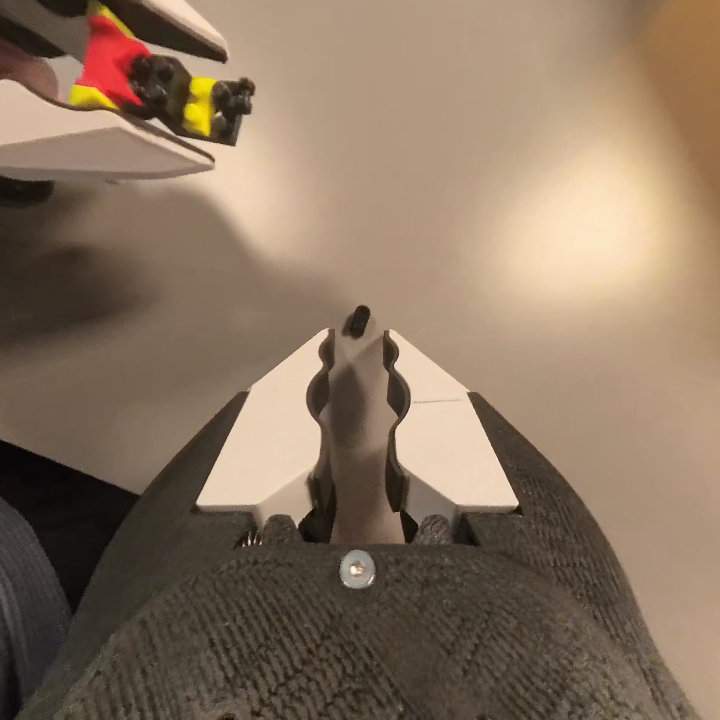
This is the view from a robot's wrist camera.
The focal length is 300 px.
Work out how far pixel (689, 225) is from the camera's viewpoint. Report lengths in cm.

That's 16 centimeters.

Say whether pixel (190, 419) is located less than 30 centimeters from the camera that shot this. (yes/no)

Yes

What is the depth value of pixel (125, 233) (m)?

That's 0.17 meters.

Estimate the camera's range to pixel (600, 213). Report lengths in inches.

6 inches or so.

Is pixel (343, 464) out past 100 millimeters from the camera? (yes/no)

Yes

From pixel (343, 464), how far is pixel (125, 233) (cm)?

Roughly 17 centimeters.

